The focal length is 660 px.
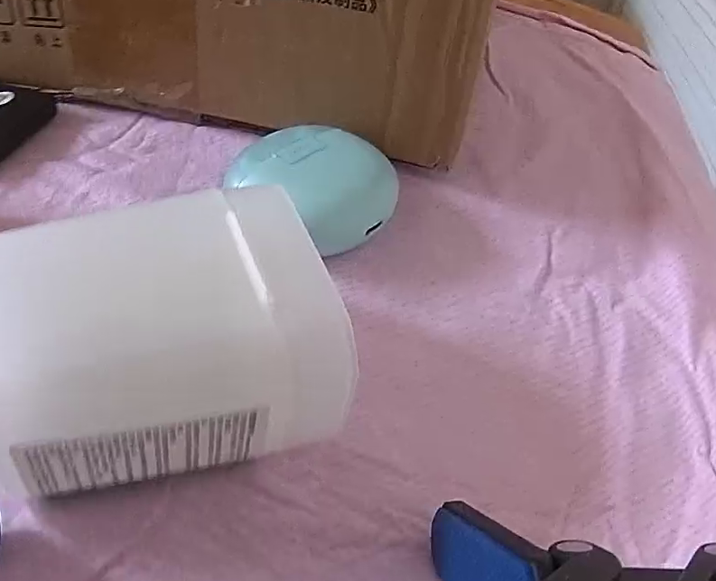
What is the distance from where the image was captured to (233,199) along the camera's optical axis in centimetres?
16.1

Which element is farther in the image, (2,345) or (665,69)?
(665,69)

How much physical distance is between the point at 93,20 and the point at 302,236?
5.56 inches

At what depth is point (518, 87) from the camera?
0.32 metres

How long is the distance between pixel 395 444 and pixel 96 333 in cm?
8.2

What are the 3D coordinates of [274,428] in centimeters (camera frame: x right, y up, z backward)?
(-1.8, -3.0, -14.2)

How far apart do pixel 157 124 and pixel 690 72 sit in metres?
0.83

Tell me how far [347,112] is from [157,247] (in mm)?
110

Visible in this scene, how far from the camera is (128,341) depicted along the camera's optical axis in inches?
5.07

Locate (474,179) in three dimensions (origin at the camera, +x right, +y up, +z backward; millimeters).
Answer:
(46, 42, -255)

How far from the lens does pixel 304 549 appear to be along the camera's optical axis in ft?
0.48

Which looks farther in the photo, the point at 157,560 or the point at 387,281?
the point at 387,281

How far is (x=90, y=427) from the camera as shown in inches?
4.82

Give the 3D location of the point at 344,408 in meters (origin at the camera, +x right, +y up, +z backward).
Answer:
(-0.003, -0.026, -0.145)

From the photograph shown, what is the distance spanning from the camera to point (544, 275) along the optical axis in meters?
0.23

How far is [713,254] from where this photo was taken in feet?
0.82

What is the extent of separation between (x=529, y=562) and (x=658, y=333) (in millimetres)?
145

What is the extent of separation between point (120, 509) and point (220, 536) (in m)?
0.02

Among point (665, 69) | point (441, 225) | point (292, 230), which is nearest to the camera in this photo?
point (292, 230)

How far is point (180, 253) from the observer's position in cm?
14.6

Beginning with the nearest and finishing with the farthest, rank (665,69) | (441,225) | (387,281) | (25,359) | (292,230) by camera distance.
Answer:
(25,359) < (292,230) < (387,281) < (441,225) < (665,69)

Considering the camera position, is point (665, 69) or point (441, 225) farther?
point (665, 69)

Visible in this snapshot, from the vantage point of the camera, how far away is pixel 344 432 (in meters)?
0.17
